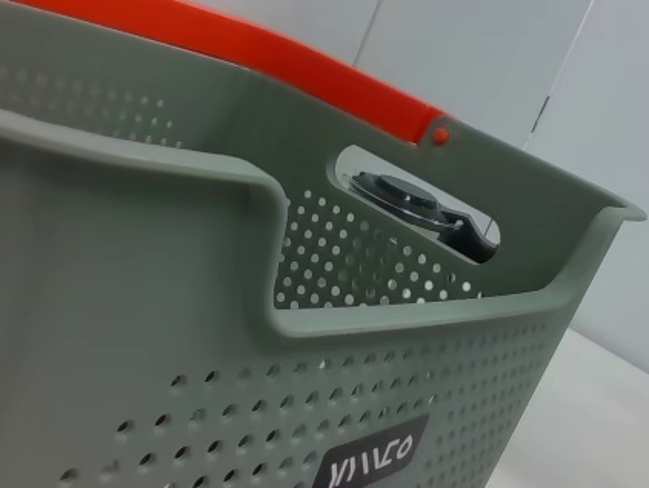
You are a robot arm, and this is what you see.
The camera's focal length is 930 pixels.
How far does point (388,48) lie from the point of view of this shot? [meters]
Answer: Close to 0.693 meters.
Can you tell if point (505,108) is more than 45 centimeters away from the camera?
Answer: yep
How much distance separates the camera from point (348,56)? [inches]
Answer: The depth is 25.9 inches.
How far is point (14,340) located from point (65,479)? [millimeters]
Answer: I get 41 millimeters.
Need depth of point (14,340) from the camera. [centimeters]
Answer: Close to 17.0 centimeters.
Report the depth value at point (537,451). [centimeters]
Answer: The camera is 62.5 centimeters from point (537,451).
